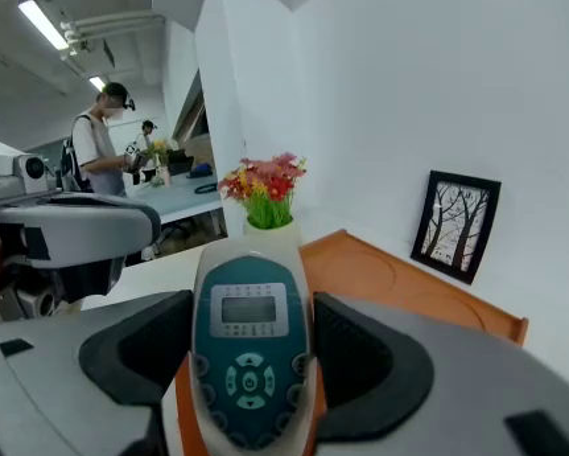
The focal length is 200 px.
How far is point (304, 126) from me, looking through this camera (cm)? The camera is 49.1 cm from point (304, 126).
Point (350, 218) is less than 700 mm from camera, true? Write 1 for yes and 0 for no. 1
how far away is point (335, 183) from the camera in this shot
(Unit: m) Maybe 0.494 m.
